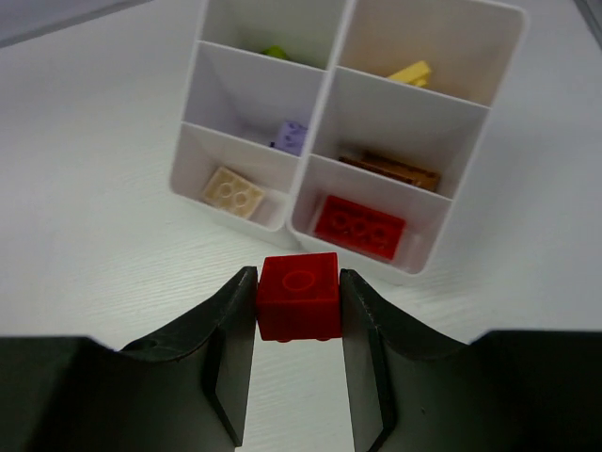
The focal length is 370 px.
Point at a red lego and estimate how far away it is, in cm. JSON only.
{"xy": [297, 303], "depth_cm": 13.5}
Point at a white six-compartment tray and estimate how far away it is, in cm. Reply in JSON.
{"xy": [343, 44], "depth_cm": 22.1}
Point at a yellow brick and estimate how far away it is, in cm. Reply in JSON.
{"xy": [417, 74], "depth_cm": 23.0}
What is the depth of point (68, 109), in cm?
39.2
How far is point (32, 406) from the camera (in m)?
0.031
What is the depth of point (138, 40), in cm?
40.2
